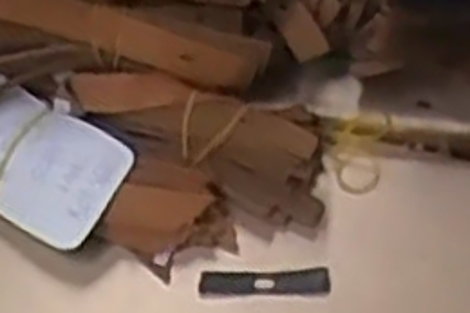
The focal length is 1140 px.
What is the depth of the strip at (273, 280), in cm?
47.5
